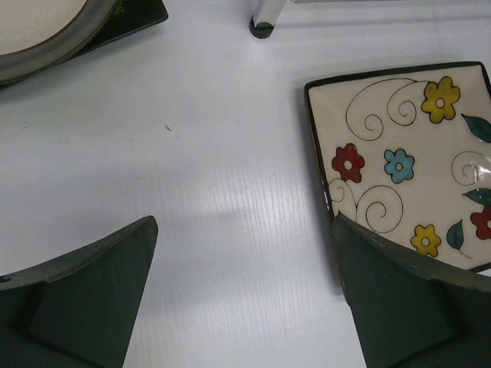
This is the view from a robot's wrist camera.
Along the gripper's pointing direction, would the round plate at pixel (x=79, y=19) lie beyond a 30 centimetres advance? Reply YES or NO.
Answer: NO
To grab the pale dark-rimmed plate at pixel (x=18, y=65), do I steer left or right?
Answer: left
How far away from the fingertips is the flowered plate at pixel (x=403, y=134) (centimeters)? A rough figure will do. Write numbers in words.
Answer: twenty-three centimetres
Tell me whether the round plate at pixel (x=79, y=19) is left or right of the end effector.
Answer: left
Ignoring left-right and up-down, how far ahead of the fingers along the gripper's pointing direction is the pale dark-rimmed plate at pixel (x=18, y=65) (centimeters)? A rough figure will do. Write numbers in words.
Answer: twelve centimetres
